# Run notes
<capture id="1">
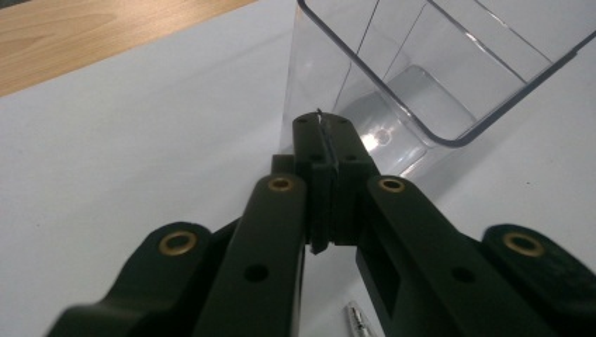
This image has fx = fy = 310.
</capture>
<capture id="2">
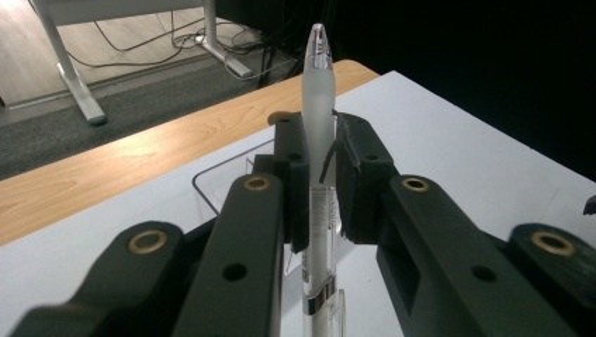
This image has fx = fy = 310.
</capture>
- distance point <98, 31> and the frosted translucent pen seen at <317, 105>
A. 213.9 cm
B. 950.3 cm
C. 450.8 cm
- A. 213.9 cm
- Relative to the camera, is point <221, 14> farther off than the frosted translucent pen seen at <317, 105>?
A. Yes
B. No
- A. Yes
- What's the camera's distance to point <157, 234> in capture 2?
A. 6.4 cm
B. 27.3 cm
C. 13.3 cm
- A. 6.4 cm
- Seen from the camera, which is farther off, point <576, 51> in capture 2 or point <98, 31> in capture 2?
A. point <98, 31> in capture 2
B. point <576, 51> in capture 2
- A. point <98, 31> in capture 2
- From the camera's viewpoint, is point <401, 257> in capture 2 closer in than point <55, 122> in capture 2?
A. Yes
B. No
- A. Yes
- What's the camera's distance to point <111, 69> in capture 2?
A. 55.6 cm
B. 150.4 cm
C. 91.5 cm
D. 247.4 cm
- B. 150.4 cm
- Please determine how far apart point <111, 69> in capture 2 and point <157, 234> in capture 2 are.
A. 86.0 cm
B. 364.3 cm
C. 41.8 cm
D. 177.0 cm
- D. 177.0 cm
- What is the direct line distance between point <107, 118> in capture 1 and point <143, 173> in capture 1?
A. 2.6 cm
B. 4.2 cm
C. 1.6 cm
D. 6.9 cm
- B. 4.2 cm
